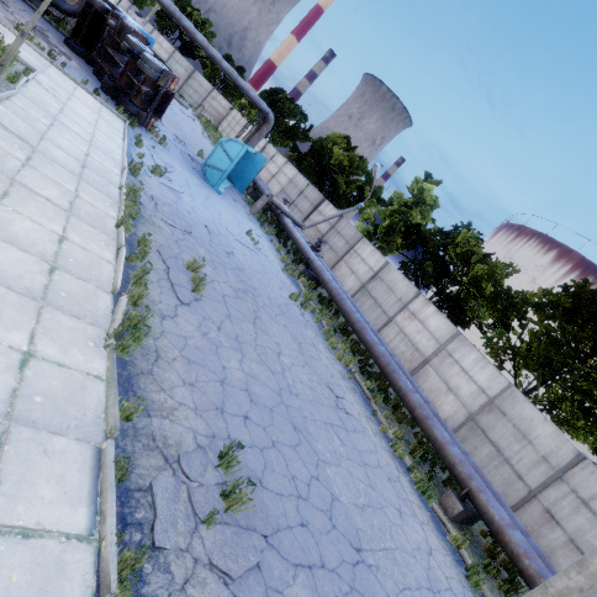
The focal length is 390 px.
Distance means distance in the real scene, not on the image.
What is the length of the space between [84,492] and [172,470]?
1.17m

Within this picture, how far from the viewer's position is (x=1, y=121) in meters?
8.19

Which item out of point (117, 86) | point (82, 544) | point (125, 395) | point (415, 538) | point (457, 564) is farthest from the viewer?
point (117, 86)

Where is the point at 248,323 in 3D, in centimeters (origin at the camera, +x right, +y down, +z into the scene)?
(-130, 63, 1036)

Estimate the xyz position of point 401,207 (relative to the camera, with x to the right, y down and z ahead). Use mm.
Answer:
(7877, -6984, 29687)

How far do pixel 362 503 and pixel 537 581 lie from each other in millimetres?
4830

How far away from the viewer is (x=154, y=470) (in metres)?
4.81

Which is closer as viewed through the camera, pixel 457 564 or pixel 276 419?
pixel 276 419

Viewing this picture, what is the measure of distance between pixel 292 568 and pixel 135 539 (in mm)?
2308

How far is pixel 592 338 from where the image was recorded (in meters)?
13.4

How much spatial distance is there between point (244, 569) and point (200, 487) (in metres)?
1.05

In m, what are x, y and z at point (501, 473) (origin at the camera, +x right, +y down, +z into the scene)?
(6.62, 5.65, 13.00)

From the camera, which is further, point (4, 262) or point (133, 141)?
point (133, 141)

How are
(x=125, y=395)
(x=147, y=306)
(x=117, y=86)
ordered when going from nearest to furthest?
(x=125, y=395) < (x=147, y=306) < (x=117, y=86)

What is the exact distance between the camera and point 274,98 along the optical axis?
43.1m

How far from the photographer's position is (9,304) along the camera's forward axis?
4985mm

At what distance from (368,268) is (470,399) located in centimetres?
887

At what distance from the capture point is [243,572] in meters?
4.61

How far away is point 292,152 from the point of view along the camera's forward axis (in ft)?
142

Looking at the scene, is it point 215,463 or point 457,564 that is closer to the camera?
point 215,463

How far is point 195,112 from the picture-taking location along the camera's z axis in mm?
43101

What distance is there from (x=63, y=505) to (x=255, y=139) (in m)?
27.5

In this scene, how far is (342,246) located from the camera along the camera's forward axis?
23611mm
